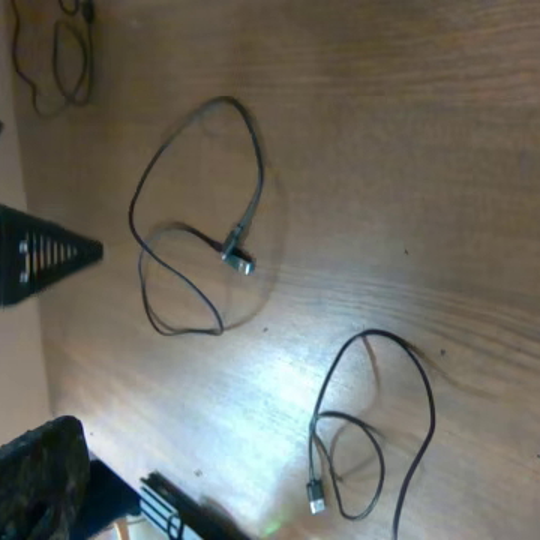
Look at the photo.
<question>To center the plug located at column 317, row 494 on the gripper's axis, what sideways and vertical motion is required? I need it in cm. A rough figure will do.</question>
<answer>left by 1 cm / down by 31 cm</answer>
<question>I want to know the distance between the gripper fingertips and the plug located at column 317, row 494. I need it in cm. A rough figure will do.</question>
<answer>41 cm</answer>
